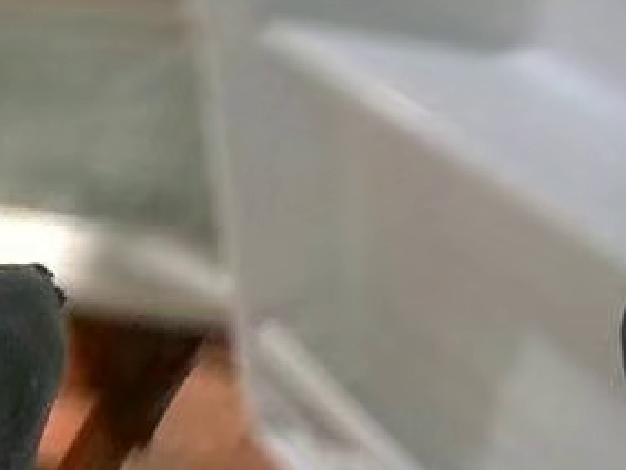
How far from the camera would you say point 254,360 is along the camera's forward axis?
0.704 meters

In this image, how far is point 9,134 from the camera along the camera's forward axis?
88.6cm

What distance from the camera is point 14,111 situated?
2.863 ft

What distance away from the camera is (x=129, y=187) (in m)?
0.901

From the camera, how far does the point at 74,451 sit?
2.935 ft

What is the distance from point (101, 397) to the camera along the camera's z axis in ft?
3.073

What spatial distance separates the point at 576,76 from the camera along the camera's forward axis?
15.70 inches

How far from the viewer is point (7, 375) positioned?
0.081 m
